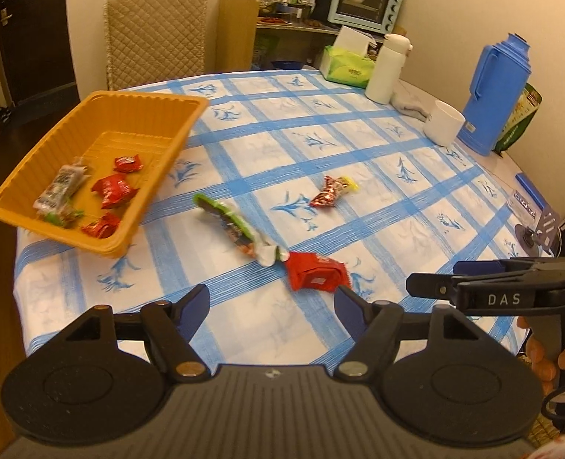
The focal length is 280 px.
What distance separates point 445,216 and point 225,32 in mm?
1235

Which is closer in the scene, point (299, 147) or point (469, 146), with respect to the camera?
point (299, 147)

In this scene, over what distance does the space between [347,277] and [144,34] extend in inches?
45.17

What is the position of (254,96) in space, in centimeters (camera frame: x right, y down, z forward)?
(-5.6, -27.0, 51.9)

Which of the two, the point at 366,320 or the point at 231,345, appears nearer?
the point at 366,320

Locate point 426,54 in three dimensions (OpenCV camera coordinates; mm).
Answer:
(768, -903, 1098)

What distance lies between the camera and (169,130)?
0.38 meters

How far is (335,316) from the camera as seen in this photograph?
0.26 metres

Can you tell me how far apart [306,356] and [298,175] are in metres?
0.24

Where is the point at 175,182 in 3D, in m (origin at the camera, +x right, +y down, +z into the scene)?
(-0.138, -0.060, 0.336)

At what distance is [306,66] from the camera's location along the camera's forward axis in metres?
1.21

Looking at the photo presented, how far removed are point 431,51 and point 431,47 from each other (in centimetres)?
2.2

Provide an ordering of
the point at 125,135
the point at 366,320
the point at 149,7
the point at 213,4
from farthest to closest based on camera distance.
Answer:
the point at 213,4, the point at 149,7, the point at 125,135, the point at 366,320

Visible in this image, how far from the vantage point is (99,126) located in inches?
14.24

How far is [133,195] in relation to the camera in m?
0.29

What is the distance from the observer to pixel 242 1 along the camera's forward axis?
0.84 metres

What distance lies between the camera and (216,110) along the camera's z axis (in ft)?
1.51

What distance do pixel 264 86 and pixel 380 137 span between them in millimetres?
274

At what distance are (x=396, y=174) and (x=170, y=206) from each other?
355mm

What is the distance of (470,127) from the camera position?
57.9 cm

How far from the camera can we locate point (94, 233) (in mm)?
244

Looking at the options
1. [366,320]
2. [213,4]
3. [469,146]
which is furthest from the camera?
[213,4]

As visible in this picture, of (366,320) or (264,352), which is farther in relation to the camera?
(264,352)
